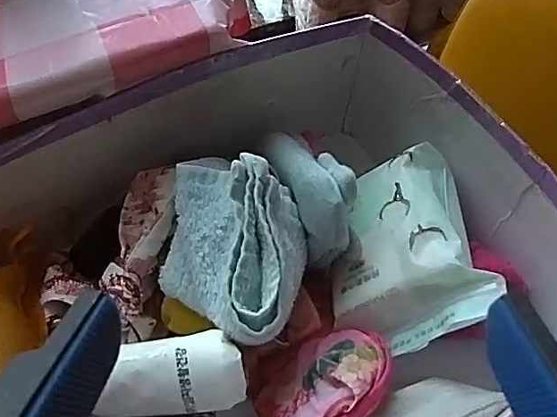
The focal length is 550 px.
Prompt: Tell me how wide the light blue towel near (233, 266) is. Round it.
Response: Approximately 0.07 metres.

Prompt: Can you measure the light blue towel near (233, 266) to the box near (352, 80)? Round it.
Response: Approximately 0.18 metres.

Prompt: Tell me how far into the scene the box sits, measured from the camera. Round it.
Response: Approximately 0.39 metres.

